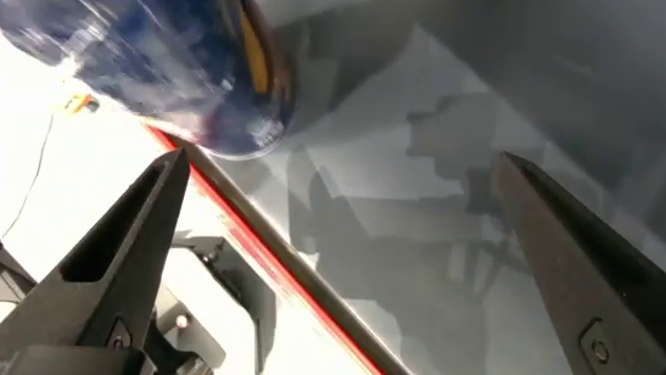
Query: What's the z-distance of the point at (x=214, y=166) from the camera? No need to be exact. Tell me briefly.
Result: Roughly 0.23 m.
Query: Estimate depth: the point at (x=17, y=362). No need to be exact. Answer in a sentence.
Result: The point at (x=17, y=362) sits about 0.06 m away.
Query: How far is the point at (x=206, y=325) from me, looking through this camera? No need to be exact. Tell me briefly.
Result: Roughly 1.03 m from the viewpoint.
Query: Give me the range from the camera to the point at (x=513, y=336). No need to be exact. Tell me briefly.
Result: Around 0.23 m.
Query: Next, the distance between the point at (x=240, y=298) and the point at (x=206, y=325). No need to be exact. Tell me briefly.
Result: Looks like 0.11 m.
Query: Estimate the distance from the camera to the point at (x=403, y=74). No need to be exact. Tell me briefly.
Result: Close to 0.24 m.
Query: Measured from the camera, is the point at (x=240, y=298) farther than the point at (x=368, y=52)?
Result: Yep.
Query: Roughly how far is the point at (x=368, y=52) from the point at (x=17, y=362) in the actual scene? No need to be exact. Tell me briefly.
Result: Roughly 0.22 m.
